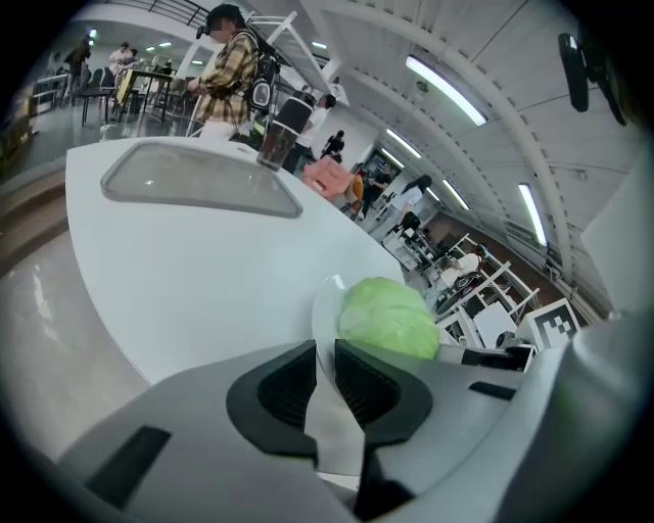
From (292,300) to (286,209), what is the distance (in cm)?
20.2

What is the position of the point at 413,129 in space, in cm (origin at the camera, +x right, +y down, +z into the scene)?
(233.3, -358.0, 301.9)

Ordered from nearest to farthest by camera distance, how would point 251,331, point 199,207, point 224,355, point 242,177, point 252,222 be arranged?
point 224,355 → point 251,331 → point 199,207 → point 252,222 → point 242,177

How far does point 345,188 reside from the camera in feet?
7.174

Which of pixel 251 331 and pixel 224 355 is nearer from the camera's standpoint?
pixel 224 355

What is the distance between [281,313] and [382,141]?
6.786 m

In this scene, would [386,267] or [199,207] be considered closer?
[199,207]

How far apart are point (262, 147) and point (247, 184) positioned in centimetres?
21.5

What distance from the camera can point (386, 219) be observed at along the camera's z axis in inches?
100.75

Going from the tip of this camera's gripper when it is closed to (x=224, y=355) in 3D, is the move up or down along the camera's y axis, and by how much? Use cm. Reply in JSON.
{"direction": "down", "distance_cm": 2.0}

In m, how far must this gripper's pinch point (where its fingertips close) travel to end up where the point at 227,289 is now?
0.112

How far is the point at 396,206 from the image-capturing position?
7.811 ft

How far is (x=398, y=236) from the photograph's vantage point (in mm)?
3411

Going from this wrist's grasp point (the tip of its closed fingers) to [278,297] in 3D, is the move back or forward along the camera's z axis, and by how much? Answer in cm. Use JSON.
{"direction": "forward", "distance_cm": 5.9}

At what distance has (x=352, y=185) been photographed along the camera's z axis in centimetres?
218.0

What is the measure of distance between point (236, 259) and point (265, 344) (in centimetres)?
10.1

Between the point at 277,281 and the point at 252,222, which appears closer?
the point at 277,281

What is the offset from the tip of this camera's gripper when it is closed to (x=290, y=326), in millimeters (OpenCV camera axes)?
(-45, 13, 44)

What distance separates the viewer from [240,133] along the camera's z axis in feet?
4.403

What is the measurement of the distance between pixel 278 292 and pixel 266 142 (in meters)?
0.460

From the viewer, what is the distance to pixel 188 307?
103 millimetres

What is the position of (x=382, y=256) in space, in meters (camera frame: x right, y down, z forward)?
(0.192, -0.021, 0.503)

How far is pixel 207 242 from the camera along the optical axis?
0.154 metres

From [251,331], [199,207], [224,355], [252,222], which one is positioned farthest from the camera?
[252,222]

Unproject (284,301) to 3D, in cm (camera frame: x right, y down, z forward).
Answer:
(-4.7, 4.4, 17.1)

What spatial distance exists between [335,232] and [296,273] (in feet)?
0.714

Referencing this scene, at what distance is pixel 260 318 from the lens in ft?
0.460
